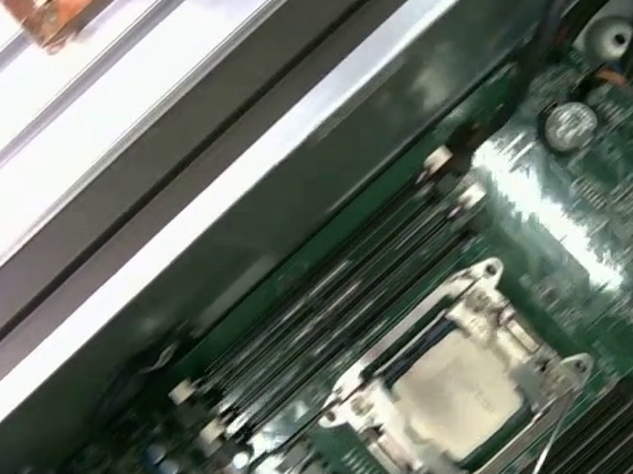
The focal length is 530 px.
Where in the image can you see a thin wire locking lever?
(540, 461)

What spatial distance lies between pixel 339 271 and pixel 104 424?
12.3 cm

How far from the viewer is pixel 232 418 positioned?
0.740 ft

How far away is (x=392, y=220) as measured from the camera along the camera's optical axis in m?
0.228

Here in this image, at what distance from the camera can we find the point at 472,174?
228mm

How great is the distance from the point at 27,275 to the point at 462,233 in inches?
6.90

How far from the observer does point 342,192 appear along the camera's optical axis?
216 millimetres

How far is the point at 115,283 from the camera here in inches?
3.37

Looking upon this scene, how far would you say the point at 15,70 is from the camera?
27.9cm

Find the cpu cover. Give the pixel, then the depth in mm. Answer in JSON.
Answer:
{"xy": [360, 402], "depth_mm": 217}

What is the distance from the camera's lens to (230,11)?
10.81 inches

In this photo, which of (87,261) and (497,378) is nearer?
(87,261)

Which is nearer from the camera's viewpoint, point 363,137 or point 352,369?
point 363,137

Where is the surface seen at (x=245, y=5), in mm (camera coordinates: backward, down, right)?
(-274, -118, -36)

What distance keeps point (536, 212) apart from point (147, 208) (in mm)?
185

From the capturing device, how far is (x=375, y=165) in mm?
221

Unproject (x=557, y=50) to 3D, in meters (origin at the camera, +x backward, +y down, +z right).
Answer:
(-0.226, -0.081, 0.105)

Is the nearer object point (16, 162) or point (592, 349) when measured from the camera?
point (592, 349)

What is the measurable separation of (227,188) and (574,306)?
18.7cm
